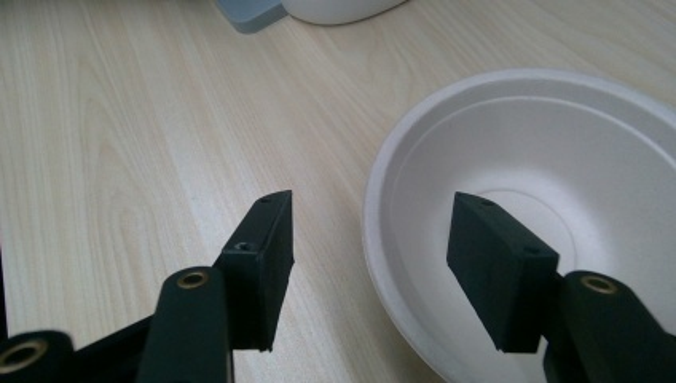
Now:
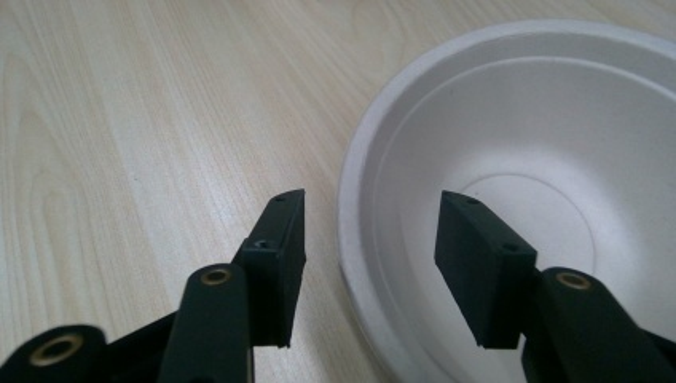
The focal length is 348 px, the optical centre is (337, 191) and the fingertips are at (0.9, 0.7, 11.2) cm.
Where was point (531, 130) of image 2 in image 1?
[519, 153]
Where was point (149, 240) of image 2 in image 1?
[206, 249]
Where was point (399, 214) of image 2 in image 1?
[411, 223]
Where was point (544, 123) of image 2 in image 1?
[528, 148]
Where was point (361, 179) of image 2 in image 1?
[381, 194]
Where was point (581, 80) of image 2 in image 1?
[554, 114]
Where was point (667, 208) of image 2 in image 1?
[629, 215]
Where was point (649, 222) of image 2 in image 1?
[617, 227]
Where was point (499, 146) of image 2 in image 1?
[493, 166]
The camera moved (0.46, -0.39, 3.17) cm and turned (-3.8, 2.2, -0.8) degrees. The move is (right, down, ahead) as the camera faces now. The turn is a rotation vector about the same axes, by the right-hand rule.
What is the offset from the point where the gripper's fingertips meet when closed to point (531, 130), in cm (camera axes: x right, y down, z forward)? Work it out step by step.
Same point in image 1: (519, 153)
Lens distortion: small
Corrected for the turn = (519, 153) rotated by (3.8, -2.2, 0.8) degrees = (505, 133)
Parallax in x = 505 − 531 = -26 px
Pixels from centre = 505 − 337 = 168 px
Depth = (focal length × move right − pixels from centre × move ahead) ÷ parallax = (348 × 0.46 − 168 × 3.17) ÷ (-26) = (160.08 − 532.56) ÷ (-26) = -372.48 ÷ (-26) = 14.3 cm
Right of the camera = (x − centre x) × depth ÷ focal length = (531 − 337) × 14.3 ÷ 348 = 8.0 cm
Down from the camera = (y − centre y) × depth ÷ focal length = (130 − 191) × 14.3 ÷ 348 = -2.5 cm
Offset = (right, down, depth) − fingertips = (8.0, -2.5, 14.3) − (0.9, 0.7, 11.2) = (7.1, -3.2, 3.1) cm
Between the fingers? no
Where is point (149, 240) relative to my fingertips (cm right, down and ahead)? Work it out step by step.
Same point in image 1: (206, 249)
Lens distortion: small
Corrected for the turn = (206, 249) rotated by (3.8, -2.2, 0.8) degrees = (191, 224)
Parallax in x = 191 − 149 = 42 px
Pixels from centre = 191 − 337 = -146 px
Depth = (focal length × move right − pixels from centre × move ahead) ÷ parallax = (348 × 0.46 − (-146) × 3.17) ÷ 42 = (160.08 − (-462.82)) ÷ 42 = 622.9 ÷ 42 = 14.8 cm
Right of the camera = (x − centre x) × depth ÷ focal length = (149 − 337) × 14.8 ÷ 348 = -8.0 cm
Down from the camera = (y − centre y) × depth ÷ focal length = (240 − 191) × 14.8 ÷ 348 = 2.1 cm
Offset = (right, down, depth) − fingertips = (-8.0, 2.1, 14.8) − (0.9, 0.7, 11.2) = (-8.9, 1.4, 3.6) cm
Between the fingers? no
